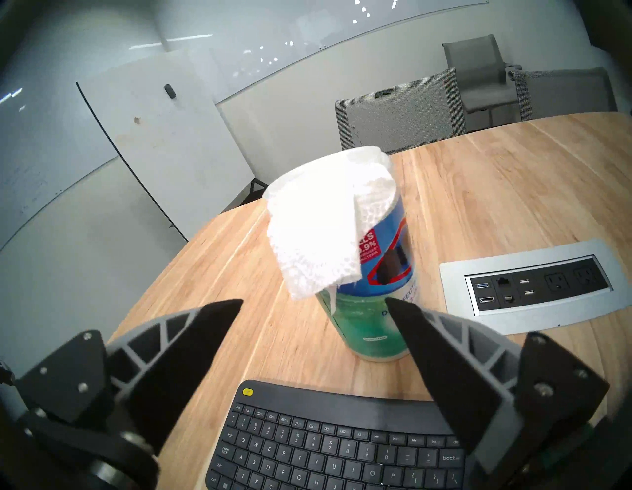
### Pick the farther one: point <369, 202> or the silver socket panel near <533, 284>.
the silver socket panel near <533, 284>

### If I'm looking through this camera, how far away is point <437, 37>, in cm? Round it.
164 cm

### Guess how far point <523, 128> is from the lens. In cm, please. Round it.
55 cm

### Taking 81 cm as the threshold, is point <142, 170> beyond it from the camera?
yes

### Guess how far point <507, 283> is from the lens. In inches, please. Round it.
11 in

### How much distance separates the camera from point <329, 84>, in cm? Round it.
209 cm

